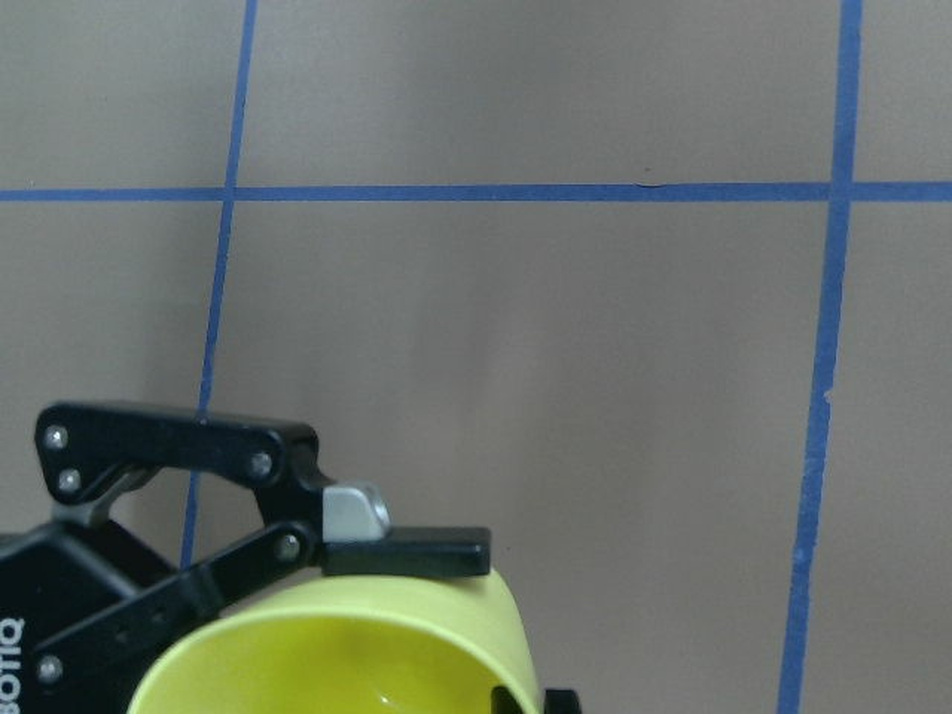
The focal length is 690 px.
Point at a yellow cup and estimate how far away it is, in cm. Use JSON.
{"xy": [365, 643], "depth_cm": 19.8}
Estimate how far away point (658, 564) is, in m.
0.373
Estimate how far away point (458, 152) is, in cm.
43.6
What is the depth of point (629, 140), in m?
0.394
